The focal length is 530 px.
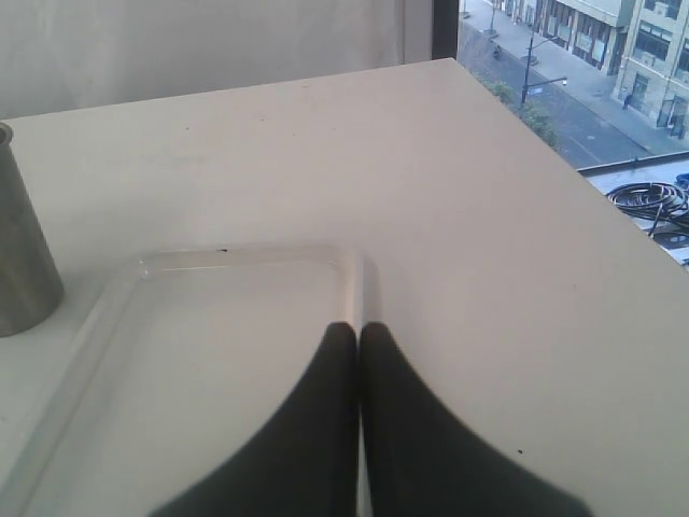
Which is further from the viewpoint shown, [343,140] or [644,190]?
[644,190]

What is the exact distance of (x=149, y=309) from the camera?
0.379m

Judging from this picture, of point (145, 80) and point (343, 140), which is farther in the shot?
point (145, 80)

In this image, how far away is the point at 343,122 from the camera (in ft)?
2.066

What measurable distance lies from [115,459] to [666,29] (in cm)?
222.5

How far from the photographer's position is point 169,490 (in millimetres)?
268

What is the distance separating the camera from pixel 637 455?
270mm

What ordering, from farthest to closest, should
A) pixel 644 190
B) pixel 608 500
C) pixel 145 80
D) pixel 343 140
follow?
pixel 644 190
pixel 145 80
pixel 343 140
pixel 608 500

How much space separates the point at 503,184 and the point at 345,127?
0.674 ft

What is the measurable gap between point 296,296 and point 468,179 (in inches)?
8.62

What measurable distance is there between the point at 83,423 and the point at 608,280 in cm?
35.0

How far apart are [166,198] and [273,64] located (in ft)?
1.188

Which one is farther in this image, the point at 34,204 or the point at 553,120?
the point at 553,120

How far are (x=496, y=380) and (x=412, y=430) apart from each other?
0.843ft

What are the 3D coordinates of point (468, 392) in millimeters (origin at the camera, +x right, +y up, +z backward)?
(72, -91, -306)

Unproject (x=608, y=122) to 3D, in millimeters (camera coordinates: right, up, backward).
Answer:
(1020, 428, -2055)

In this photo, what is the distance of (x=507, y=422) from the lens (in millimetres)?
289

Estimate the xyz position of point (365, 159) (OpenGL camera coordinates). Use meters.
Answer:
(0.023, 0.076, -0.548)

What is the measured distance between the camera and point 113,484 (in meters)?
0.272

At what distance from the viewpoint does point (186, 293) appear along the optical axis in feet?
1.283

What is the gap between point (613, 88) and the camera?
208.5 cm

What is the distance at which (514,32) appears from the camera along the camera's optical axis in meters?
2.153

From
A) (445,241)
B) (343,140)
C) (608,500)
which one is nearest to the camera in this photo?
(608,500)
